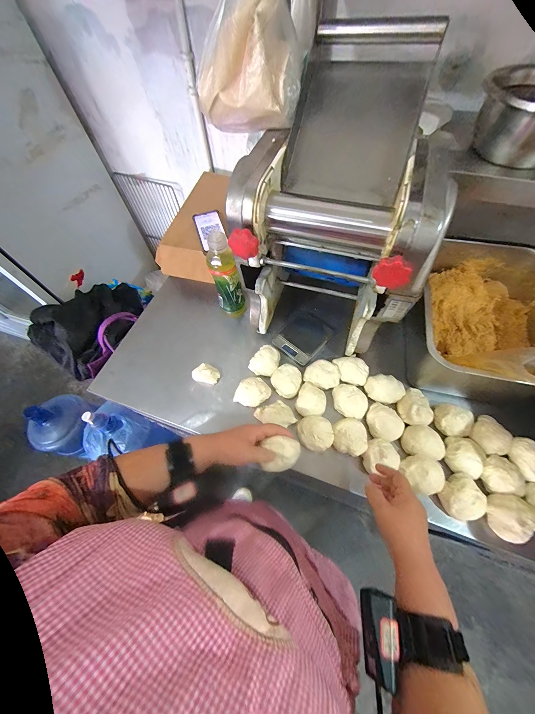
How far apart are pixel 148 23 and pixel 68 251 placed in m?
0.793

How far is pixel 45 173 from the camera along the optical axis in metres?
0.751

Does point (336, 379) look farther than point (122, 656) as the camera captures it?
Yes

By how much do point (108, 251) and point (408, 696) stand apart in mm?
1502

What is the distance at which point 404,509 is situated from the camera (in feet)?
1.093

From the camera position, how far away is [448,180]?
1.120 ft

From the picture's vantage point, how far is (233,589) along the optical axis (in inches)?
8.31

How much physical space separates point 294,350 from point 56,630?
21.32 inches

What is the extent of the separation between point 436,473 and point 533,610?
115.0 cm

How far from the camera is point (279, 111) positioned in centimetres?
38.1

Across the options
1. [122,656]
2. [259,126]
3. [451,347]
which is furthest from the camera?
[451,347]

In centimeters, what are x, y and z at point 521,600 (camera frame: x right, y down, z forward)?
(98.3, 94.3, 97.7)

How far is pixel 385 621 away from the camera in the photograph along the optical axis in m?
0.264

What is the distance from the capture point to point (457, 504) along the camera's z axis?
1.439ft

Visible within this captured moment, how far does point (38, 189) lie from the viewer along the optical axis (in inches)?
30.61

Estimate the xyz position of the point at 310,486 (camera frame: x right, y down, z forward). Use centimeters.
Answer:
(20.1, 60.4, 117.8)

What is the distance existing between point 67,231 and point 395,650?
4.558ft

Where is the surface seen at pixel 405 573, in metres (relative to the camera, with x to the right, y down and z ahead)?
(0.160, 0.251, 0.293)

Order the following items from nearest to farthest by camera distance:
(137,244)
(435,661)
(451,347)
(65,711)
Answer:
(65,711)
(435,661)
(451,347)
(137,244)

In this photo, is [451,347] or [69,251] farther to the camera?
[69,251]

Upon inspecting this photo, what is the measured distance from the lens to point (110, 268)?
4.077 ft

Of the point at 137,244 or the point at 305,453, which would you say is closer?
the point at 305,453

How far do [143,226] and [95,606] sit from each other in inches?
54.89
